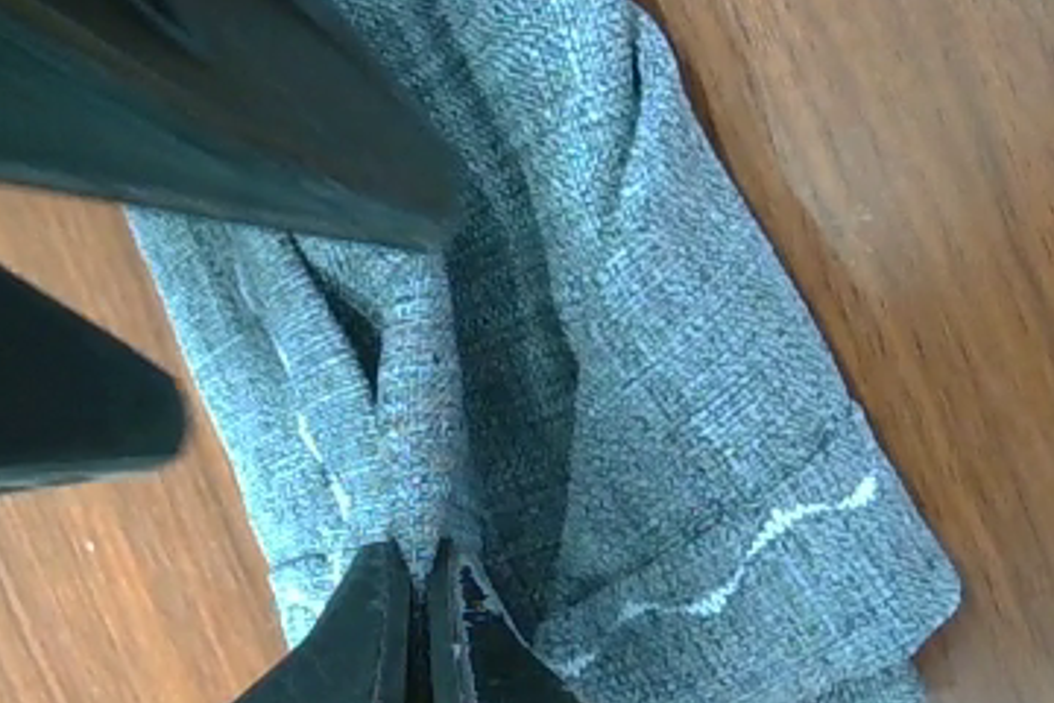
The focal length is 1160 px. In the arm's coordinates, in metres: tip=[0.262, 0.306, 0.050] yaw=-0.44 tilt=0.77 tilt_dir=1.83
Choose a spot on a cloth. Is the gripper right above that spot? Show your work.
Cloth: pixel (595, 396)
Where the gripper would land: (484, 528)
Error right in the image ~ 0.018 m
Error up in the image ~ 0.023 m
Image right, in the arm's axes = (cos(yaw), sin(yaw)) = (cos(-0.44), sin(-0.44)) = (0.905, -0.426)
Image up, in the arm's axes = (-sin(yaw), cos(yaw)) = (0.426, 0.905)
Move = error right * image right + error up * image up = 0.018 * (0.905, -0.426) + 0.023 * (0.426, 0.905) = (0.026, 0.013) m
New position = tip + move = (0.262, 0.306) + (0.026, 0.013) = (0.288, 0.319) m
Length of the move = sqrt(0.026**2 + 0.013**2) = 0.029 m
Lined up (within 0.02 m)? 0.029 >= 0.02, so no
